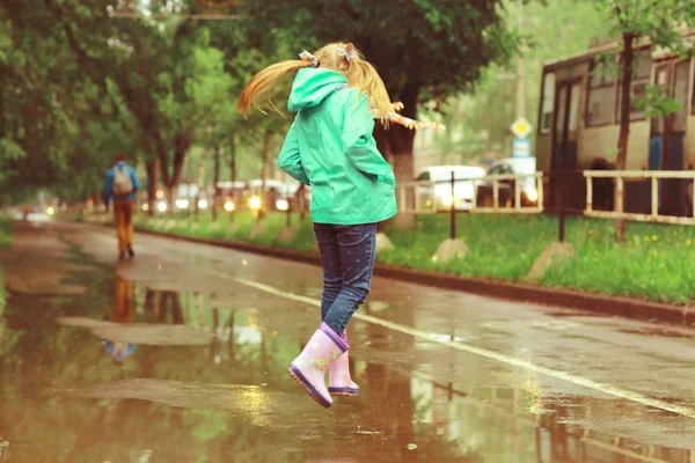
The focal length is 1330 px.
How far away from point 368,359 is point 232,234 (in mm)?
27370

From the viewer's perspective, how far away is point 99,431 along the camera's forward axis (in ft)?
20.8

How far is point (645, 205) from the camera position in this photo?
68.9 ft

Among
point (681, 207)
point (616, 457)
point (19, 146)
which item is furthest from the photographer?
point (19, 146)

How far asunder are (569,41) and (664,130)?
40638 mm

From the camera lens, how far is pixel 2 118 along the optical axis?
2983cm

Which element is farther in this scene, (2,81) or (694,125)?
(2,81)

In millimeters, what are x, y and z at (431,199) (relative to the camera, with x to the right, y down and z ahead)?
(2252, -854, 35562)

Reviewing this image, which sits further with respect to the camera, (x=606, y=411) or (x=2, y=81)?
(x=2, y=81)

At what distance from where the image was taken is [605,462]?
18.5ft

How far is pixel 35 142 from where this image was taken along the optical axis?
3609cm

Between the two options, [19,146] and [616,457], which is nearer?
[616,457]

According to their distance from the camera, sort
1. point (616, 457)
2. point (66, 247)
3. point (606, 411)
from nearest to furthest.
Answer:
1. point (616, 457)
2. point (606, 411)
3. point (66, 247)

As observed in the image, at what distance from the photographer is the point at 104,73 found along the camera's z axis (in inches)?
1117

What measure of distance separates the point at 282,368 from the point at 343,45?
263 cm

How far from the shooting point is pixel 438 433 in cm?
627

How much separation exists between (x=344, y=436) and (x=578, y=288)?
28.8ft

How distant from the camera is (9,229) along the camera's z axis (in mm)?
51406

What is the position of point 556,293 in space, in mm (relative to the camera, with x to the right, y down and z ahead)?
(2275, 674, 14430)

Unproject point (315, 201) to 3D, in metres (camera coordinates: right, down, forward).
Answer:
(-0.16, -0.15, 6.65)

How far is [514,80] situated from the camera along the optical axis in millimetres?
64562

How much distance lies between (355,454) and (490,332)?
548 cm

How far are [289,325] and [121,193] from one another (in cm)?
1335
